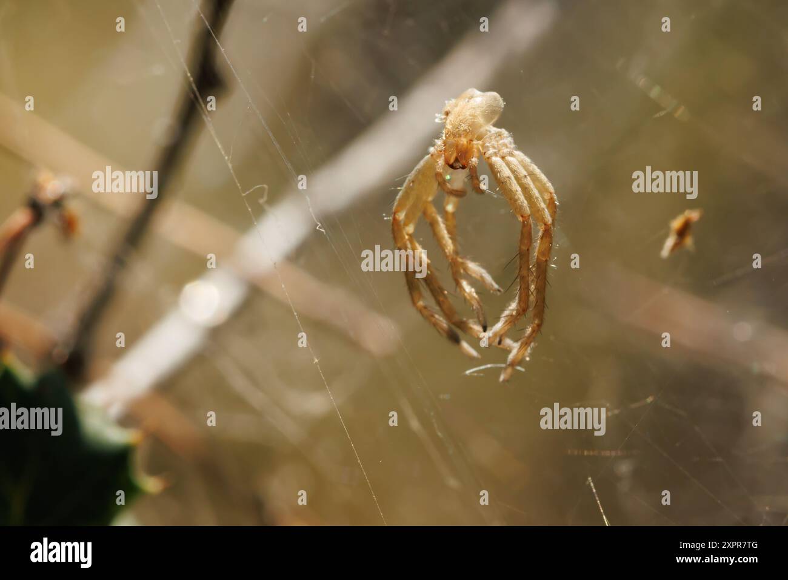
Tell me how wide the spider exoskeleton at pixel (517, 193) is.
8 millimeters
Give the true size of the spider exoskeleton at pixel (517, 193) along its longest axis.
14 millimeters
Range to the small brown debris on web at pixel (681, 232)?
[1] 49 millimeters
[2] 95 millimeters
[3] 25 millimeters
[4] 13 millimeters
1
